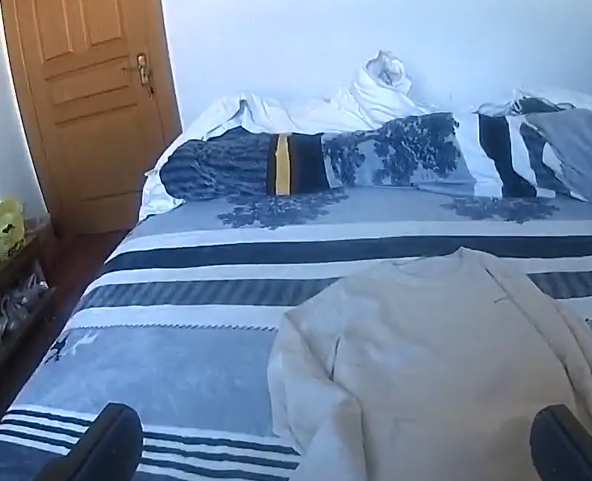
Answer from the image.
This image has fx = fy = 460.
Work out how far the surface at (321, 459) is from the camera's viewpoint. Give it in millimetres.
496 mm

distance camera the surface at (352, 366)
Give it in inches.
25.4 in

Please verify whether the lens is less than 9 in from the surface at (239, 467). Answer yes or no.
no

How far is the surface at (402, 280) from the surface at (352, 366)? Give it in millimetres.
265 mm

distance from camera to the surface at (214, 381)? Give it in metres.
0.692 m

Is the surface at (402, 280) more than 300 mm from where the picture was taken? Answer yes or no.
yes

